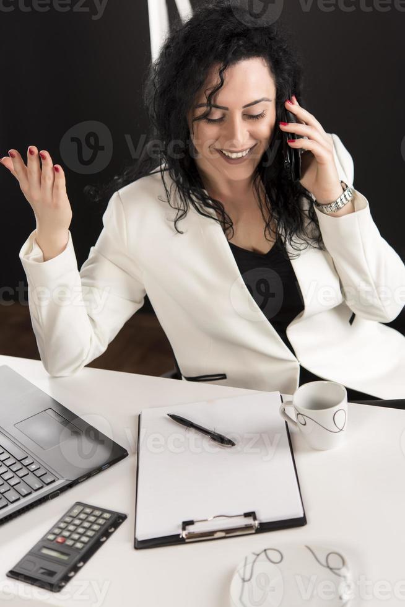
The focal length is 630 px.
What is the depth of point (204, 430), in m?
1.01
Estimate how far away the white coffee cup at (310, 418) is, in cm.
95.1
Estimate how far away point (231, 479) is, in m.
0.92
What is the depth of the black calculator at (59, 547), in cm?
83.2
